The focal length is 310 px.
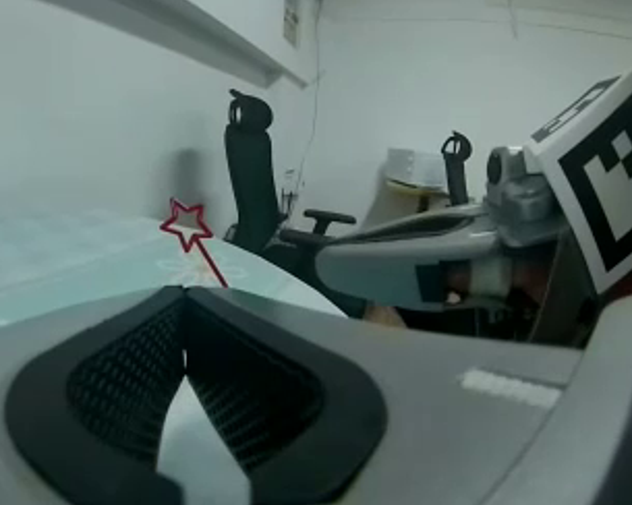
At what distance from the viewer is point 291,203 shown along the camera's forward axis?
289.1cm

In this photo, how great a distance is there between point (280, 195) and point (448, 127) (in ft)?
4.983

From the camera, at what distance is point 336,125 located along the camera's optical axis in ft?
8.978

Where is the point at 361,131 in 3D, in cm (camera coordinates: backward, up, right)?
(-272.0, 101.1, 44.1)

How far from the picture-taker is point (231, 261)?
625 millimetres

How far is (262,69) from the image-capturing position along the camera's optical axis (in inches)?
75.54

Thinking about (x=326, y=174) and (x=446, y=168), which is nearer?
(x=446, y=168)

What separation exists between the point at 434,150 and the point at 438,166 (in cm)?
50.2

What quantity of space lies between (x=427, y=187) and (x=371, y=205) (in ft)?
2.120

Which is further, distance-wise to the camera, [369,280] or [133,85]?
[133,85]

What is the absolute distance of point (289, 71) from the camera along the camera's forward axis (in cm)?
207.1

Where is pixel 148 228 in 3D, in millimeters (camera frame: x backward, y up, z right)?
(-653, 36, -372)

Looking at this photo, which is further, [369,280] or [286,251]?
[286,251]

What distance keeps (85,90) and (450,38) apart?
2.869m

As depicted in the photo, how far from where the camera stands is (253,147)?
1269 millimetres

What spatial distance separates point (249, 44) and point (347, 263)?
5.420 feet

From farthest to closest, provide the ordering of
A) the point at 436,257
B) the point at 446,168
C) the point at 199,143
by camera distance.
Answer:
the point at 446,168
the point at 199,143
the point at 436,257

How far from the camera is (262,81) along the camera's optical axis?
1967 mm

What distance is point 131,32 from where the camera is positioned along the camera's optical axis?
762mm

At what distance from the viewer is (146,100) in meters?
0.959

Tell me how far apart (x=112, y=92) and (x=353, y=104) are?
2.275m

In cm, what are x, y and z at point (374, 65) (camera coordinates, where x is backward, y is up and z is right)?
(-254.0, 155.4, 61.4)

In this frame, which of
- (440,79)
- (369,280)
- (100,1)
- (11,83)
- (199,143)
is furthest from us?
(440,79)
